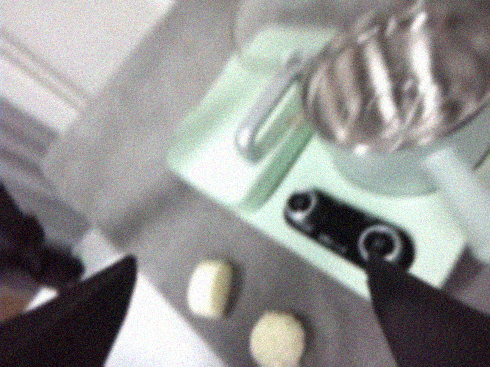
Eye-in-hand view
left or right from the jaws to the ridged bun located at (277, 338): right
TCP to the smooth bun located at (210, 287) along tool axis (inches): 8.5
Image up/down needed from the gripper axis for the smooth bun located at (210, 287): down
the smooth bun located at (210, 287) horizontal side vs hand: left
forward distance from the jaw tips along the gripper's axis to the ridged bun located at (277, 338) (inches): 6.2
